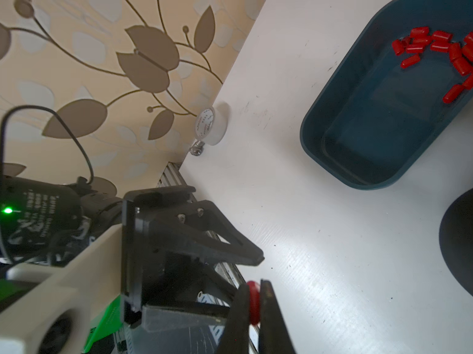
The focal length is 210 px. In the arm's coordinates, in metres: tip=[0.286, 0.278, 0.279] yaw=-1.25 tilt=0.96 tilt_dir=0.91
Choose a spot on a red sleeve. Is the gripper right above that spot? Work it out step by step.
Red sleeve: at (253, 303)
Where the gripper would land: (368, 261)
Offset right in the picture: about 0.006 m (measured parallel to the ground, though from here the point appears left of the landing spot)
Offset up in the picture: about 0.000 m
Picture right, in the arm's axes = (cos(yaw), sin(yaw)) = (cos(-1.25), sin(-1.25)) = (0.315, -0.949)
Picture up, in the arm's axes = (-sin(yaw), cos(yaw)) = (0.949, 0.315)
Move = offset right * picture right + offset up * picture up = 0.006 * (0.315, -0.949) + 0.000 * (0.949, 0.315) = (0.002, -0.006) m
Target = tip + move = (0.286, 0.278) + (0.002, -0.006) = (0.288, 0.272) m
Distance to move = sqrt(0.002^2 + (-0.006)^2) = 0.006 m
Lined up (within 0.02 m)? 0.006 < 0.02, so yes
